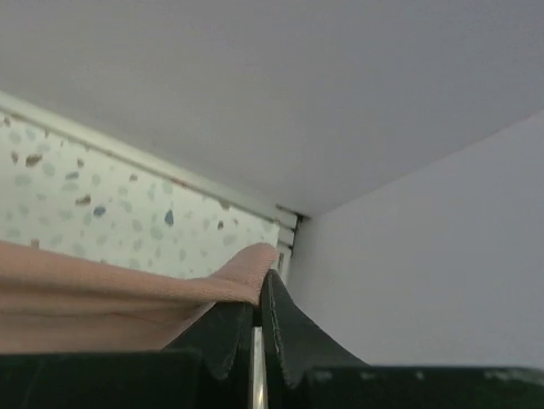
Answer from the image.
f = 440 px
From the lens, the surface at (273, 326) is about 4 in away.
The nearer to the camera, of the surface at (339, 316) and the surface at (369, 30), is the surface at (369, 30).
The range from the camera to the surface at (489, 307) is 15 in.
